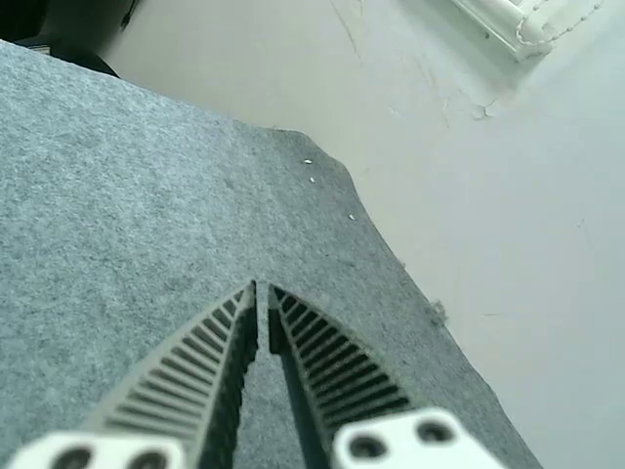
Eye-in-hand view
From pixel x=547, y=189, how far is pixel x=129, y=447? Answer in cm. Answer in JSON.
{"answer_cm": 58.7}
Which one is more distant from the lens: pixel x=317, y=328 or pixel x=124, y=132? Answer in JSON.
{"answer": "pixel x=124, y=132"}
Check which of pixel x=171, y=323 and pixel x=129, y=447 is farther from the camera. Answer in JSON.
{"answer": "pixel x=171, y=323"}
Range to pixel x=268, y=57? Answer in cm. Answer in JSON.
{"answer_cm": 86.0}
